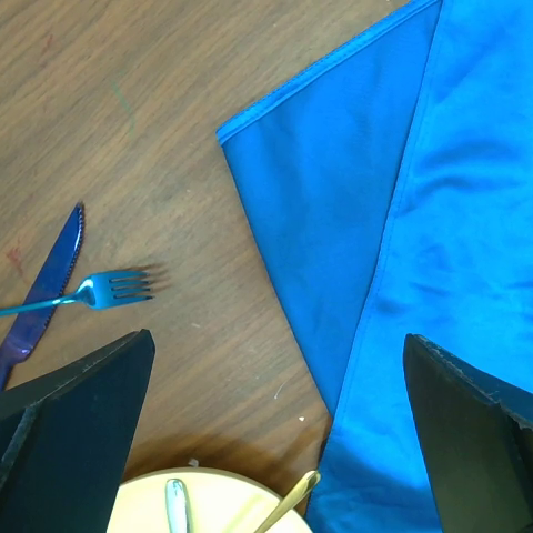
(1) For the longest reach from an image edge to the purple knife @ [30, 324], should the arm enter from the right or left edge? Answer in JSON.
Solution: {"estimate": "right"}
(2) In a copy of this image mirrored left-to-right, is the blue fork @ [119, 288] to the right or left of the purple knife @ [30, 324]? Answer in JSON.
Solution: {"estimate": "left"}
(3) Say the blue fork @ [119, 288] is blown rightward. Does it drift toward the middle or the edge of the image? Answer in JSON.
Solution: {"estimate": "the middle"}
